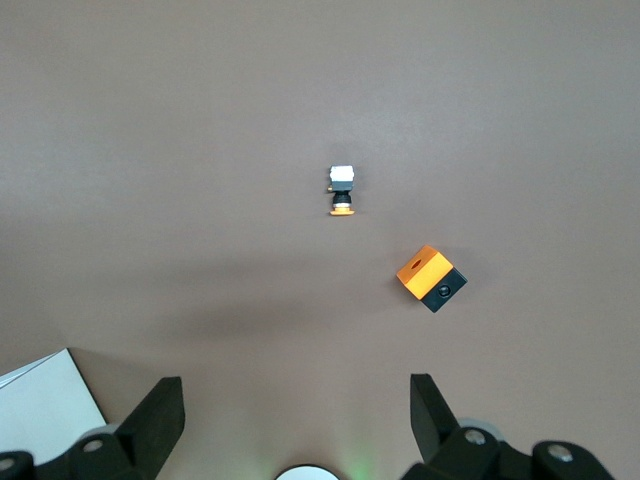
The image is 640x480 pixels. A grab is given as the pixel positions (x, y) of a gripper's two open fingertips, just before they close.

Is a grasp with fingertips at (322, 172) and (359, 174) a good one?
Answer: Yes

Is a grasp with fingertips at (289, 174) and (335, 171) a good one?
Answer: No

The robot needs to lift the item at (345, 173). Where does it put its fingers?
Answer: [[324, 190], [357, 190]]

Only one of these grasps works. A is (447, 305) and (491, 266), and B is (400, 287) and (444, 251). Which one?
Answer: B

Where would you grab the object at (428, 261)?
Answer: [[412, 297], [450, 259]]

